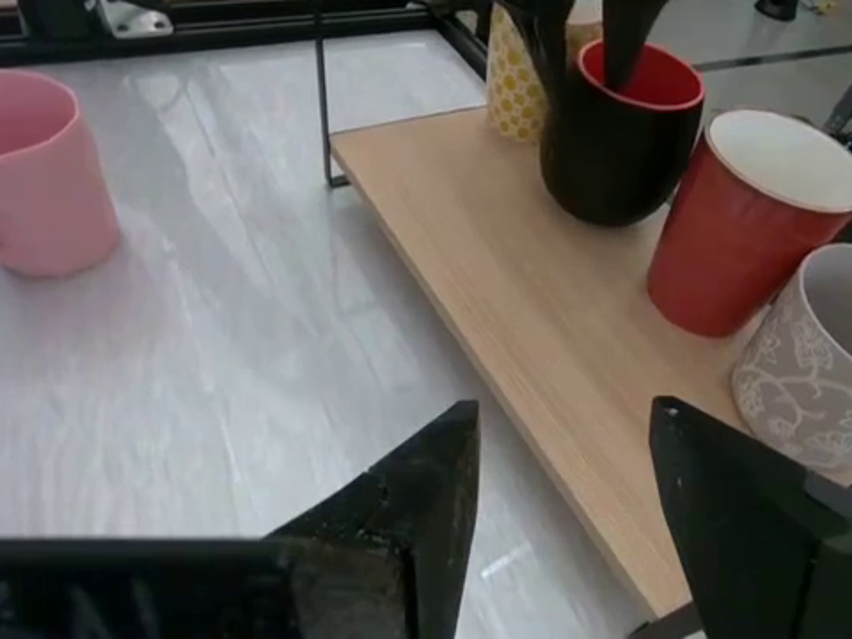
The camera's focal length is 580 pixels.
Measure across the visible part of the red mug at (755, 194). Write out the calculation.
Physical size: about 13.7 cm
Edges: (651, 299), (819, 131)
Apparent size = sqrt((819 - 651)^2 + (299 - 131)^2) = 238 px
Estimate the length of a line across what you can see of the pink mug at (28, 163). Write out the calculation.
Physical size: about 11.9 cm
Edges: (28, 73), (28, 274)
Apparent size = 274 - 73 = 201 px
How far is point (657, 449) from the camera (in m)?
0.10
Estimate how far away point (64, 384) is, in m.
0.32
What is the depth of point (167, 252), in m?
0.40
